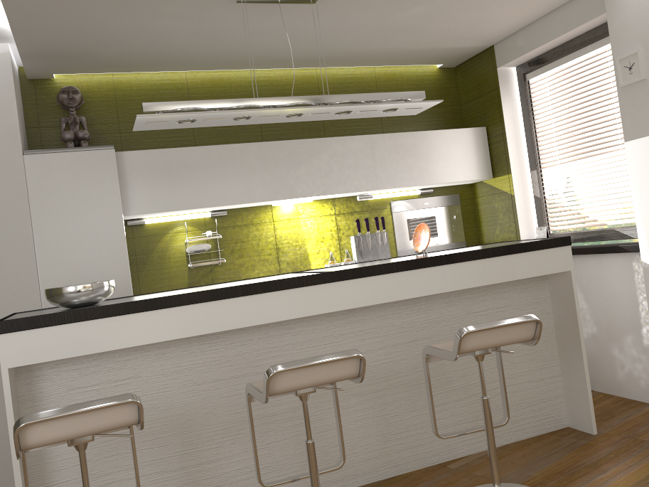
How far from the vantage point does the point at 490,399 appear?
3.59 m

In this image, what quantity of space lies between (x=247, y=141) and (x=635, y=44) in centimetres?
271

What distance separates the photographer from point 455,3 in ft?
12.9

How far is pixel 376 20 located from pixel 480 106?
5.16 ft

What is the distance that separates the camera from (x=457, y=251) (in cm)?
365

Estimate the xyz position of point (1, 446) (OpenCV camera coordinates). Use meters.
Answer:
(-1.91, 1.19, 3.76)

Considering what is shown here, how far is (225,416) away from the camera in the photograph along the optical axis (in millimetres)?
3078

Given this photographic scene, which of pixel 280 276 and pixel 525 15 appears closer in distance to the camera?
pixel 280 276

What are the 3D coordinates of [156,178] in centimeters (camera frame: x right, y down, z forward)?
(-114, -44, 426)

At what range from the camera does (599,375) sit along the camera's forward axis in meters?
4.38

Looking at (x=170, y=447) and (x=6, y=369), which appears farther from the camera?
(x=170, y=447)

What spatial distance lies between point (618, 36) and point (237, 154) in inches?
101

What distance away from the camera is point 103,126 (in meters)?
4.48

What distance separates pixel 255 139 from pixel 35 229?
1735mm

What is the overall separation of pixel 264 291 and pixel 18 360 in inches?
41.8

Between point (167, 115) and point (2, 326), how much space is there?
1.19m

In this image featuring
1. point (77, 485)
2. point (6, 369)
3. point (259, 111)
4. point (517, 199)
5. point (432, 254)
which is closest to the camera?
point (6, 369)

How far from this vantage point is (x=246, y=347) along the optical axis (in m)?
3.13

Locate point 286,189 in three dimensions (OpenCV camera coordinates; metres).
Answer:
(-0.27, -0.39, 4.58)

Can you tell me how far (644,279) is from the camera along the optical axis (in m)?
3.77

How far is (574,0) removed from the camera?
4147mm

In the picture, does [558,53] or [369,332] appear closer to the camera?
[369,332]

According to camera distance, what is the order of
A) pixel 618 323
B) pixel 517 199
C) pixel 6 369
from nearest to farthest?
1. pixel 6 369
2. pixel 618 323
3. pixel 517 199
